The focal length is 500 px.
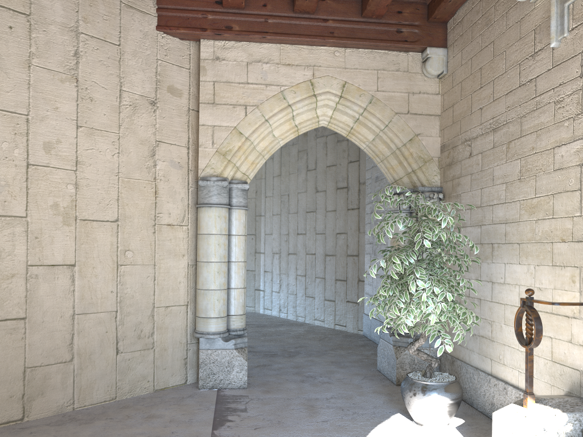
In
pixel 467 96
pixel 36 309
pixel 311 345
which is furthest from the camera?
pixel 311 345

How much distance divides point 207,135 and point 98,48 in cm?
104

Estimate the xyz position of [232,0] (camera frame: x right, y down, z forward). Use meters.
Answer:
(-0.47, -1.93, 4.04)

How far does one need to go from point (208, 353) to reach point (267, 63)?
2508 mm

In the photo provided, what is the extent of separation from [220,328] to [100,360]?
960 millimetres

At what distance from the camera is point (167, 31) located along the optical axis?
411cm

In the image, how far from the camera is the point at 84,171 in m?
3.65

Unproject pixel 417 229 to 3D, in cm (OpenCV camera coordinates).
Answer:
(78, -8, 311)

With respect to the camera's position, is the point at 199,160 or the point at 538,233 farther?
the point at 199,160

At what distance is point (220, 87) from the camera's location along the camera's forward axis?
14.0ft

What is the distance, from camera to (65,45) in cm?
355

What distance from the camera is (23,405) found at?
3.34 metres

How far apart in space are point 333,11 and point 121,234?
2552mm

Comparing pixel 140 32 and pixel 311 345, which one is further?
pixel 311 345

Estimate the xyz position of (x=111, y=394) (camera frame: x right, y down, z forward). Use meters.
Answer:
(-1.36, 1.15, 3.81)

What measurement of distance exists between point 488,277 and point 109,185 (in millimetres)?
2873

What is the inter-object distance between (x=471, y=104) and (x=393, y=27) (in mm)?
1023

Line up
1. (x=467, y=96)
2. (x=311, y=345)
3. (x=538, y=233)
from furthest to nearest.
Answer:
(x=311, y=345)
(x=467, y=96)
(x=538, y=233)

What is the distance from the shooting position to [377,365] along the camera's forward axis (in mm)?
4914

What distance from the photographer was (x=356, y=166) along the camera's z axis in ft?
23.5

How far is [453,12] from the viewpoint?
13.7 feet

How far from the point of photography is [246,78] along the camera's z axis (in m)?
4.30
